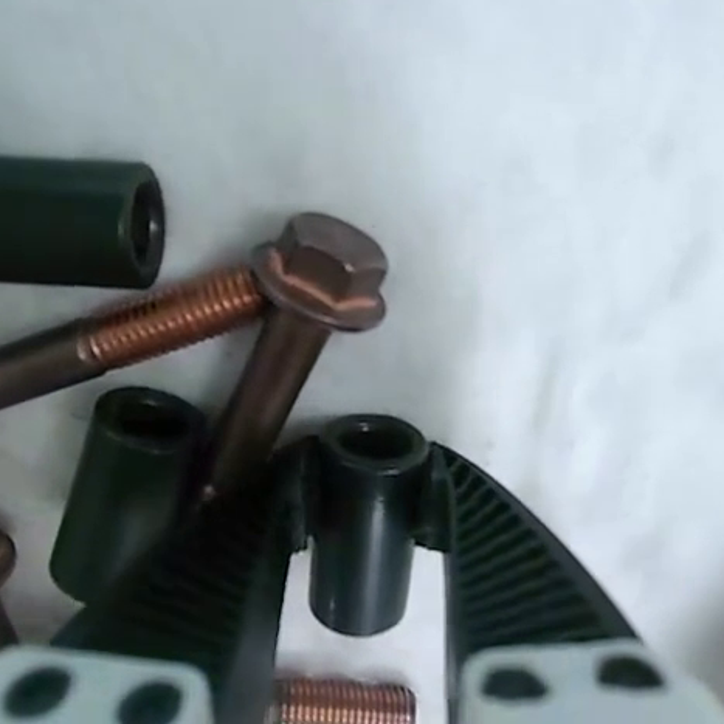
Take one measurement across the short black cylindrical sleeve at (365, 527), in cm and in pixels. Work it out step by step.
True span ≈ 4.1 cm
Endpoints: (355, 634), (377, 416)
Apparent span = √((377 − 355)² + (634 − 416)²) = 219 px
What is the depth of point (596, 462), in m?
0.124
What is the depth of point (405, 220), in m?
0.105
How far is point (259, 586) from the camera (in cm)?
9.4
